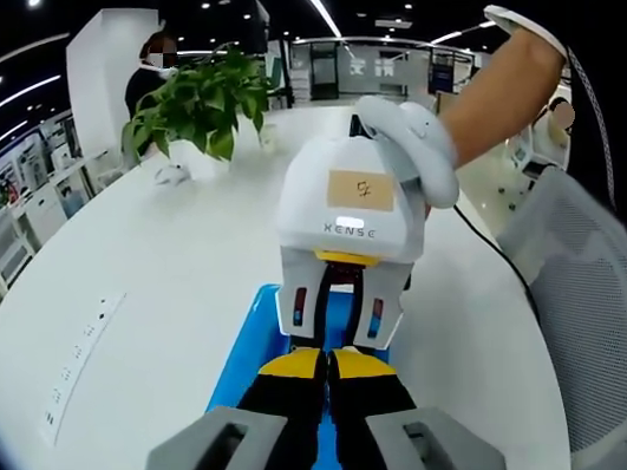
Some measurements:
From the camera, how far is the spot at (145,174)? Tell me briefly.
Measured from the camera, the spot at (145,174) is 75.7 cm away.

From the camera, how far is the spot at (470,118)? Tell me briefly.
Measured from the camera, the spot at (470,118) is 16.6 cm away.

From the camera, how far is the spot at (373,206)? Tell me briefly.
Measured from the camera, the spot at (373,206) is 9.3 cm away.

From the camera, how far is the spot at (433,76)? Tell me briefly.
Measured from the camera, the spot at (433,76) is 450.6 cm away.

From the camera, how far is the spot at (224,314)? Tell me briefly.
Measured from the camera, the spot at (224,314) is 26.7 cm away.

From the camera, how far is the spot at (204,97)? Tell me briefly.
Measured from the camera, the spot at (204,97) is 41.6 cm away.

